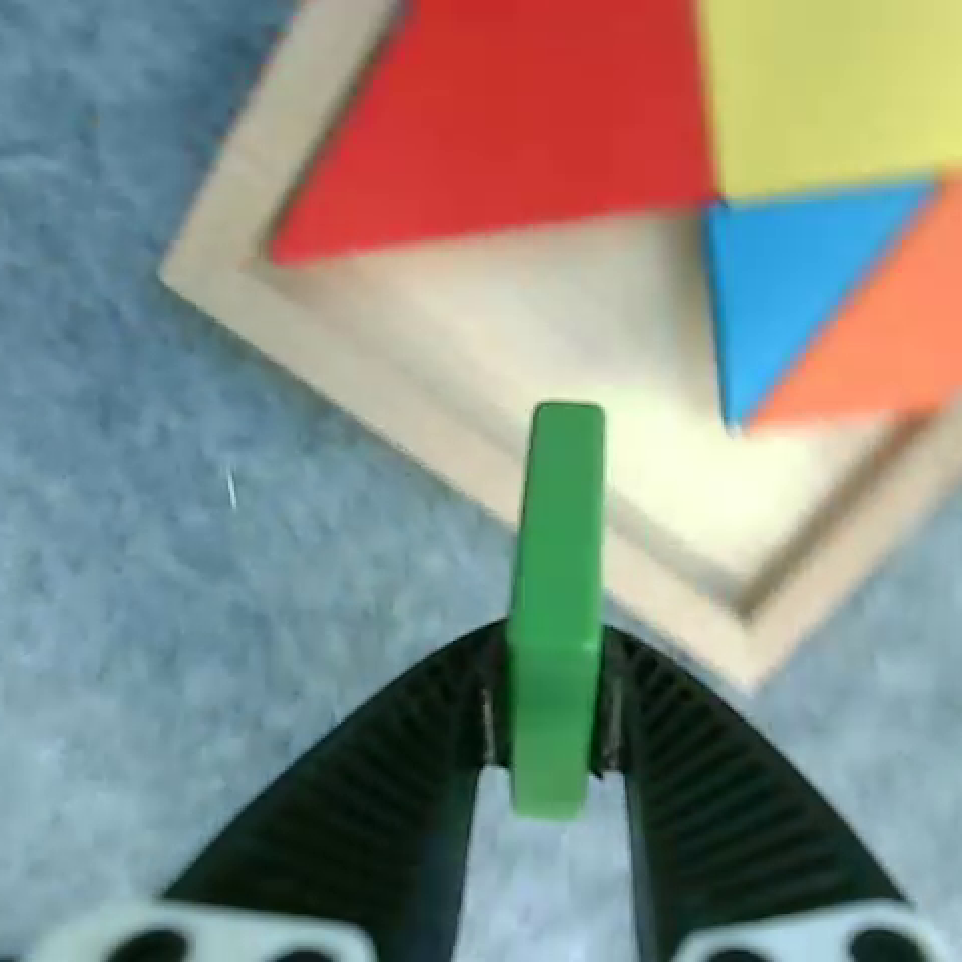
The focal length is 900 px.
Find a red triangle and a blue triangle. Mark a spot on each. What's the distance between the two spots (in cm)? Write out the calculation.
Red triangle: pixel (512, 121), depth ≈ 12.8 cm
Blue triangle: pixel (792, 271), depth ≈ 13.6 cm
Offset across the image ≈ 4.6 cm
Depth offset = 13.6 - 12.8 = 0.8 cm
Straight-line distance = sqrt(offset across the image^2 + depth offset^2) = sqrt(4.6^2 + 0.8^2) = 4.7 cm
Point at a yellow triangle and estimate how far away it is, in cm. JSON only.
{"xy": [902, 83], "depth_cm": 12.6}
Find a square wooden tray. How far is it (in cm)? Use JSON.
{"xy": [303, 331], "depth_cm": 14.3}
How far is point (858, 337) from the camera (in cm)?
14.0
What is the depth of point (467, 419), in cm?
15.2
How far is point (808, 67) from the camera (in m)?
0.12
